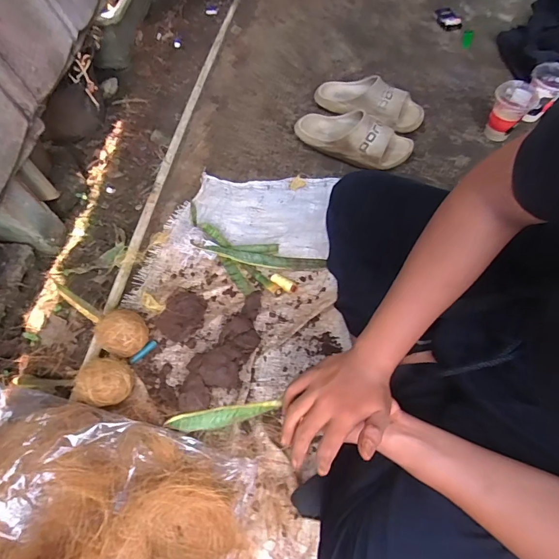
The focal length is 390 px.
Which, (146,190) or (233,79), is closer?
(146,190)

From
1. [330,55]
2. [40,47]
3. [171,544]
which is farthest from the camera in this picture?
[330,55]

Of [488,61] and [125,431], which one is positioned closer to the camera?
[125,431]

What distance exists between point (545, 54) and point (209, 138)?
0.987 m

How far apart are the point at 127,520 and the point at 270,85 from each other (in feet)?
3.627

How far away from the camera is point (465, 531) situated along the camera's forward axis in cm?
39.4

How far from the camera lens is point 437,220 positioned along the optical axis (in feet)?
1.367

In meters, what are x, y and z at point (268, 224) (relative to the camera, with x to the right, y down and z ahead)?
(-0.026, -0.127, 0.887)

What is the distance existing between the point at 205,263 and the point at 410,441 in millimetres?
547

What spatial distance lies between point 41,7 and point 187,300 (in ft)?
1.825

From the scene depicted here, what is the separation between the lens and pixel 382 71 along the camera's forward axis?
46.96 inches

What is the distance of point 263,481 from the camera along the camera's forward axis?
602mm

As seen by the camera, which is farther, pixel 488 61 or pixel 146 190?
pixel 488 61

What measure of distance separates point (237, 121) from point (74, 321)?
2.214ft

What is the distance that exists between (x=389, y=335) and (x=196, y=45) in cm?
121.5

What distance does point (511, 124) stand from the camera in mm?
955

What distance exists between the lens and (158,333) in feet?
2.470

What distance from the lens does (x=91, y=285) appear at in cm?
81.4

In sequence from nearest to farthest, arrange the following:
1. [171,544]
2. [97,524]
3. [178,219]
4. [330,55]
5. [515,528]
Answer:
[515,528] → [97,524] → [171,544] → [178,219] → [330,55]

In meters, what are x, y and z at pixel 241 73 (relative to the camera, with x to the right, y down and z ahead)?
(-0.115, -0.624, 1.170)

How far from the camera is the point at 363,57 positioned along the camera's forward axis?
1.211 metres

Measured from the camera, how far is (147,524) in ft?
1.671

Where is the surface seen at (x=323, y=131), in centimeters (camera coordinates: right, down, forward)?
(11.4, -38.0, 99.1)
